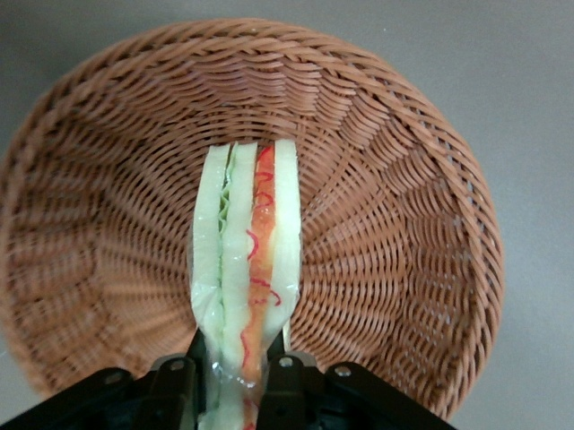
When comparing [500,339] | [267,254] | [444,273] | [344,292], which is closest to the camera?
[267,254]

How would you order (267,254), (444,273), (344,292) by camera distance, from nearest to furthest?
(267,254), (444,273), (344,292)

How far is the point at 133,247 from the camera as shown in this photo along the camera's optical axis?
0.237 m

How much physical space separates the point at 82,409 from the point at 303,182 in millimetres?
159

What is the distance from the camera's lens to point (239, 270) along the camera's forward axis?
13.4cm

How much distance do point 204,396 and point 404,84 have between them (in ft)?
0.529

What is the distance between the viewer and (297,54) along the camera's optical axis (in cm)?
16.5

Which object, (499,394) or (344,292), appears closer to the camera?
(344,292)

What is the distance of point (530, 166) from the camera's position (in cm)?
22.7

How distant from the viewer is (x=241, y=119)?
8.32 inches

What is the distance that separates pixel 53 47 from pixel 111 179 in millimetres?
90

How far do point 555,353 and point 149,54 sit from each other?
0.335m

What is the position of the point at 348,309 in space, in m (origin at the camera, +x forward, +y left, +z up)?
(0.238, -0.040, -0.062)

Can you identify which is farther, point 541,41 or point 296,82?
point 541,41

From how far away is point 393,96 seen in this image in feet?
0.549

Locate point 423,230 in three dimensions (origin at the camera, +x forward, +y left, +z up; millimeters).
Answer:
(214, -83, -7)

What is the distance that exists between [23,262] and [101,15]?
0.159m

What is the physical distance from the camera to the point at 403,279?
9.31 inches

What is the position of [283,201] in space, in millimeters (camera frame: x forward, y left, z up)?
(142, 2, 8)

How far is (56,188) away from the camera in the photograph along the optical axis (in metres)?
0.205

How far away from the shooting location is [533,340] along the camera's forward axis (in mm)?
257

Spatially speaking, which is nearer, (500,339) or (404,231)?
(404,231)

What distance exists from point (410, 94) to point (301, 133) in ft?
0.224
